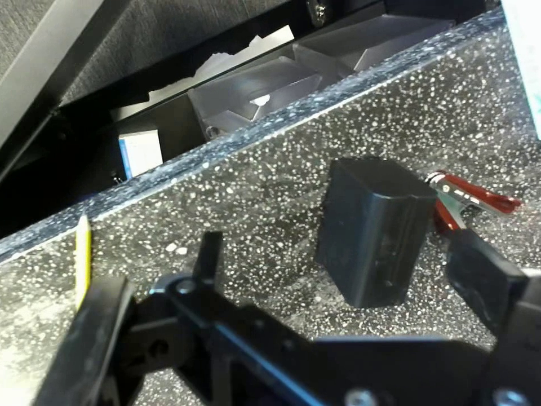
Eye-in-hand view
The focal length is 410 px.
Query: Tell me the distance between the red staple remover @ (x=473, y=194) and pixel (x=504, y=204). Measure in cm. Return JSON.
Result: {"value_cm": 2.1}
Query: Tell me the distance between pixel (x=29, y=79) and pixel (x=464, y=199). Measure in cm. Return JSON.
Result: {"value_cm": 28.1}
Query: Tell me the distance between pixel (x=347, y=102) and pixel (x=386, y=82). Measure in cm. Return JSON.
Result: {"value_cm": 2.7}
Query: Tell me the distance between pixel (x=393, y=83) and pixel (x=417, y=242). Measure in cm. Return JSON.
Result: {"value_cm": 9.9}
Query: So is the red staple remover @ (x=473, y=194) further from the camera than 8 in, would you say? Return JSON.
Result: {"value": true}
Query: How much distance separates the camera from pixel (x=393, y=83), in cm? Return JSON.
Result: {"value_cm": 25.4}
